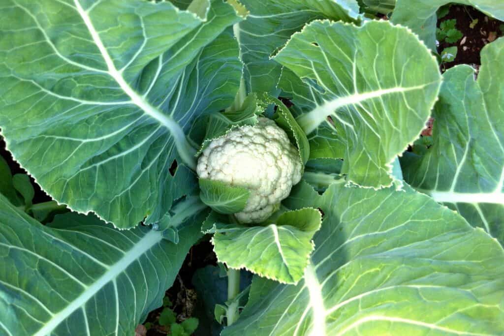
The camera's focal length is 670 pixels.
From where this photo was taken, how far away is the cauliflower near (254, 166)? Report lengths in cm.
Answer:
87.0 centimetres from the camera.
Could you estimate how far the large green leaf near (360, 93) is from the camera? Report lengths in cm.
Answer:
Depth: 77.6 centimetres.
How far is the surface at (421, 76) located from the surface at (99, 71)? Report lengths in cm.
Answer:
About 32.9 centimetres apart.
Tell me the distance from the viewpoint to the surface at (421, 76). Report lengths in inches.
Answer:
The depth is 26.2 inches.
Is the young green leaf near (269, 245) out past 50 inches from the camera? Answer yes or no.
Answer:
No
